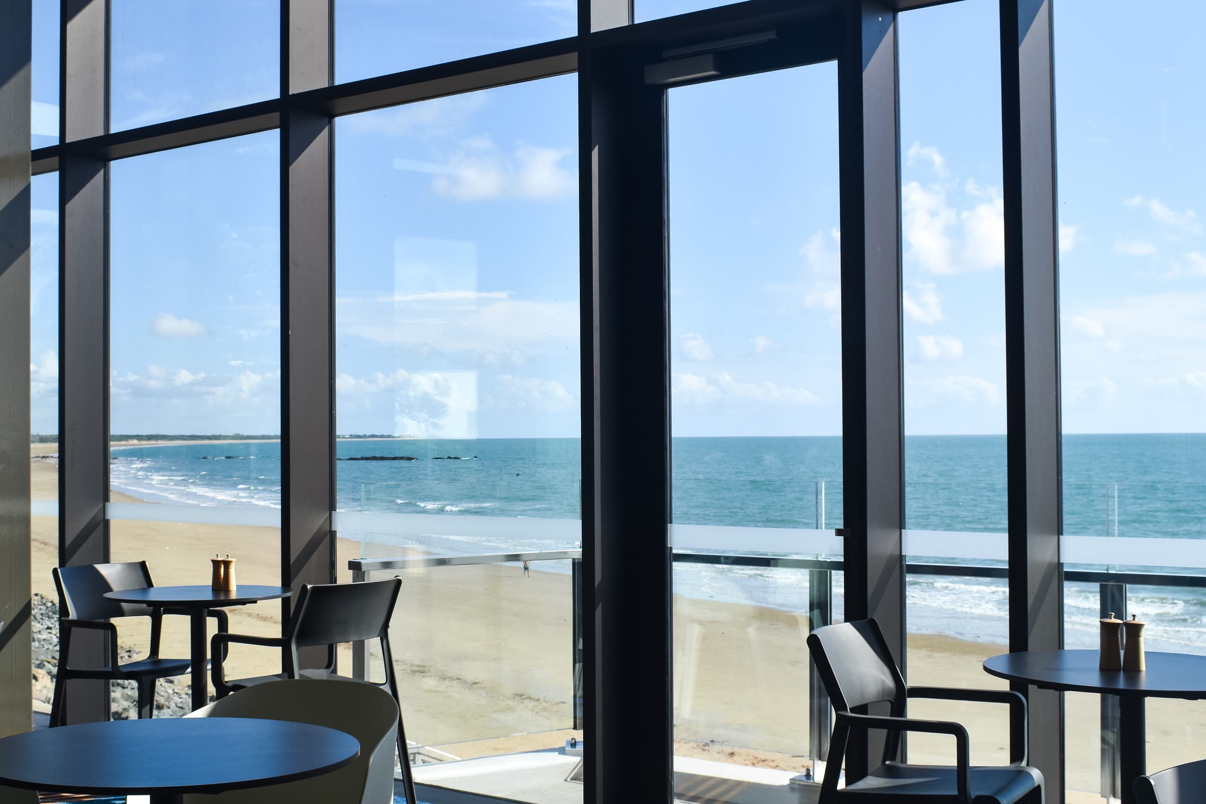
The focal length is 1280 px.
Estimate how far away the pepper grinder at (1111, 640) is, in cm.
320.1
